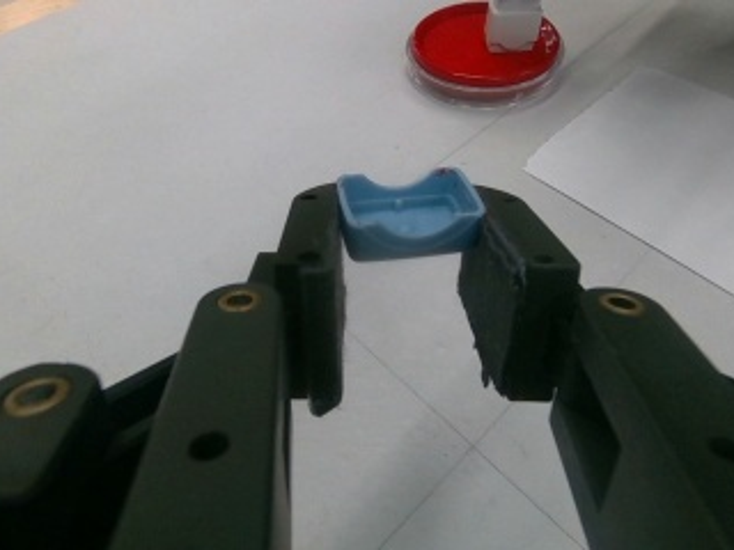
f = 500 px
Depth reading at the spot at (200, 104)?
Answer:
26.5 cm
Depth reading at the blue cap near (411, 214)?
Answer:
11.1 cm
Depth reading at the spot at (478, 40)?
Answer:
26.0 cm
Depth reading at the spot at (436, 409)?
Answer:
16.0 cm
